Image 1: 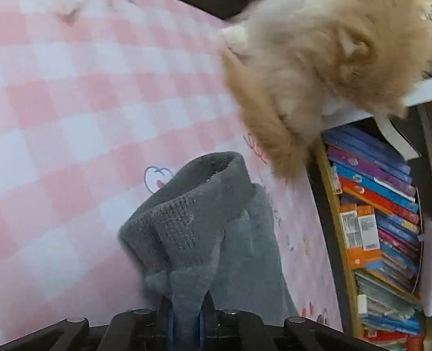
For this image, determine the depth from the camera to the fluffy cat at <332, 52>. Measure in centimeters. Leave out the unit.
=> 32.8
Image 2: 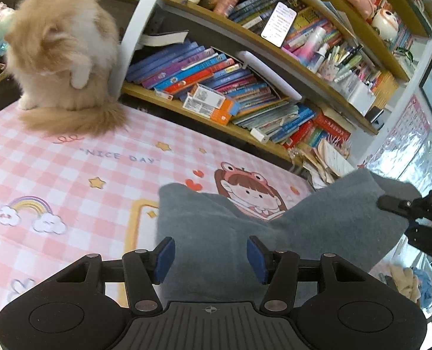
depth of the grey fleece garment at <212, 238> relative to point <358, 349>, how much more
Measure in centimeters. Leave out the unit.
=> 19.4
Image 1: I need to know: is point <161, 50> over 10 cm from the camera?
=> yes
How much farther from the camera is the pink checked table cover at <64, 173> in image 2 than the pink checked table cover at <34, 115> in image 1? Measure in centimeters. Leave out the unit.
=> 14.0
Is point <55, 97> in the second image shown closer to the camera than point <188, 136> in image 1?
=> no
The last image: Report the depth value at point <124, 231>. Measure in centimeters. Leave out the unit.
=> 25.6
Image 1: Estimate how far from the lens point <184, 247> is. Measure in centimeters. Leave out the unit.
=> 13.2
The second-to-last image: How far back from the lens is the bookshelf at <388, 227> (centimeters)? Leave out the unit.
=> 64.4
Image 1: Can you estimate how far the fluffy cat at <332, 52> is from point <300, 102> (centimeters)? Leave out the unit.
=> 9.2
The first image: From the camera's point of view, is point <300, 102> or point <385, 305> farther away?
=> point <385, 305>
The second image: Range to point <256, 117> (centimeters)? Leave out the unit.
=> 72.4
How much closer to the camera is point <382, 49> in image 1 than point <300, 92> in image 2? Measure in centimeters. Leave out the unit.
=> 46.7
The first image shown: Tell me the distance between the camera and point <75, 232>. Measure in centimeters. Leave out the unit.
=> 13.5
